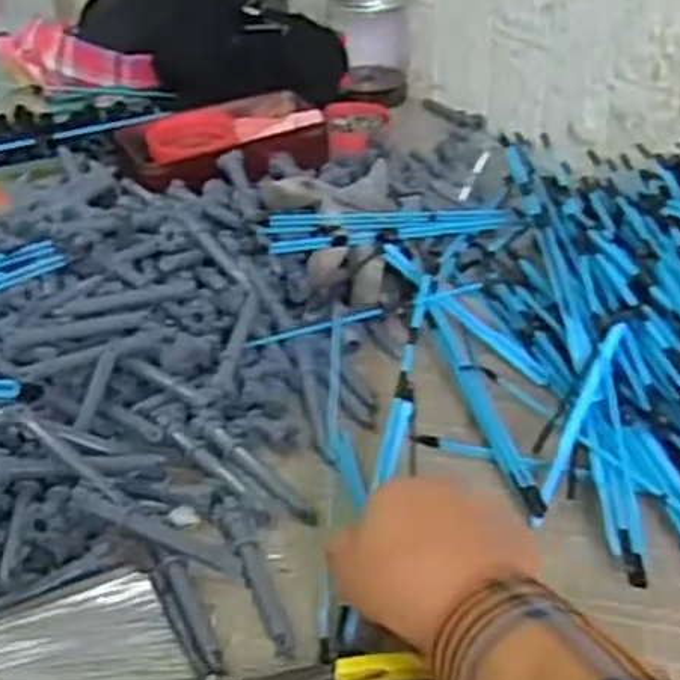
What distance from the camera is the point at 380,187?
0.790 metres

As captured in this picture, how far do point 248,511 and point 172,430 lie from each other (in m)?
0.076

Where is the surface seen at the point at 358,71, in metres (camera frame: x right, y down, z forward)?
(0.019, -0.294, 1.078)

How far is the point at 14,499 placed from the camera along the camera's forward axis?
52.3 cm

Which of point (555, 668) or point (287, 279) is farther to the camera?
point (287, 279)

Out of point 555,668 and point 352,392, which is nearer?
point 555,668

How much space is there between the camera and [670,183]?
67.6 cm

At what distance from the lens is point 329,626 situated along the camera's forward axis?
1.563 ft

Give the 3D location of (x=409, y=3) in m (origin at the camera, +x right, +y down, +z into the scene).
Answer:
(0.071, -0.347, 1.017)

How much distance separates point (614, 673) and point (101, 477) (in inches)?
11.67

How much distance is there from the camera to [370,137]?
37.24 inches

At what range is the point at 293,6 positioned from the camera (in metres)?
1.216

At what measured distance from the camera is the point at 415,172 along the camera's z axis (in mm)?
871

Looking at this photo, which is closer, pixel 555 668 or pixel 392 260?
pixel 555 668

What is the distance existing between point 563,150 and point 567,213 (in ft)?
0.744

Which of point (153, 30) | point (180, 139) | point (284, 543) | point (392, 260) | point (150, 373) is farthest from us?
point (153, 30)

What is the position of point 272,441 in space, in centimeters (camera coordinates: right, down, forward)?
(-4.1, 6.1, 59.7)

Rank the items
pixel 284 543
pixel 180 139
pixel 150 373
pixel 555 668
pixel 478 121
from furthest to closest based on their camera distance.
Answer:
pixel 478 121
pixel 180 139
pixel 150 373
pixel 284 543
pixel 555 668

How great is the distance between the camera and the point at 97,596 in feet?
1.624

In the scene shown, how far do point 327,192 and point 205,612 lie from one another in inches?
14.76

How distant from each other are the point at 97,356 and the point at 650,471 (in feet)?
1.065

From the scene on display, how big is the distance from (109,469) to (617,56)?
52.9 cm

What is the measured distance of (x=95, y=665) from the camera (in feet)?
1.543
